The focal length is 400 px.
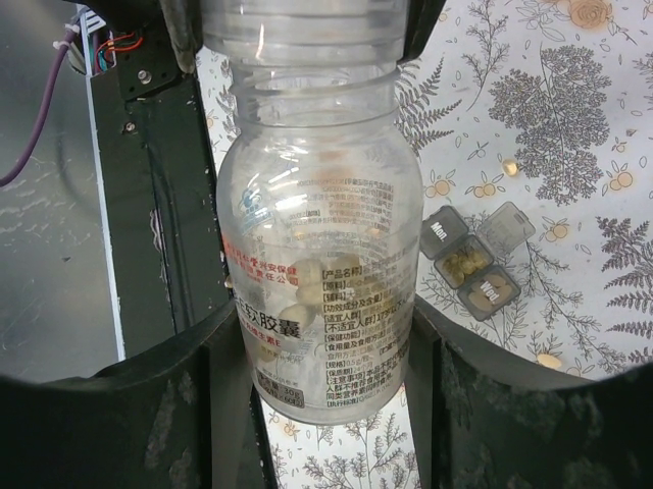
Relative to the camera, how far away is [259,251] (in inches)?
3.37

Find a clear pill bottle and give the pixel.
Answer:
(316, 275)

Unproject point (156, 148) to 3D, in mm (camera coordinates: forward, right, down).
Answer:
(408, -179, -103)

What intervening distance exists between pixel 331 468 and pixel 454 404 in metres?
0.28

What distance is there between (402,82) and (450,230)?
146mm

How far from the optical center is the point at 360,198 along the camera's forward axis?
0.08 metres

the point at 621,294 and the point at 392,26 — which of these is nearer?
the point at 392,26

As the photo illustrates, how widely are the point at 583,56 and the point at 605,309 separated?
0.20 m

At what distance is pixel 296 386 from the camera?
0.336 ft

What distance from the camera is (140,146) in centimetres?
41.4

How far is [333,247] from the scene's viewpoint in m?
0.08

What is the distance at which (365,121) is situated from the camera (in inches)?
3.06

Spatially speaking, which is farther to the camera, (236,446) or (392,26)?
(236,446)

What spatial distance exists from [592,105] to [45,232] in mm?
539

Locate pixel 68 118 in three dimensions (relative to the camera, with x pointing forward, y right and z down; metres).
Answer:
(0.448, -0.297, -0.148)

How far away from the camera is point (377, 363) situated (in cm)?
10.2

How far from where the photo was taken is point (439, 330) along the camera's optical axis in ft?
0.33

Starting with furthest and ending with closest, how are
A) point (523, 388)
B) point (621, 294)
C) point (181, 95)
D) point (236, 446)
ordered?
point (181, 95) → point (621, 294) → point (236, 446) → point (523, 388)
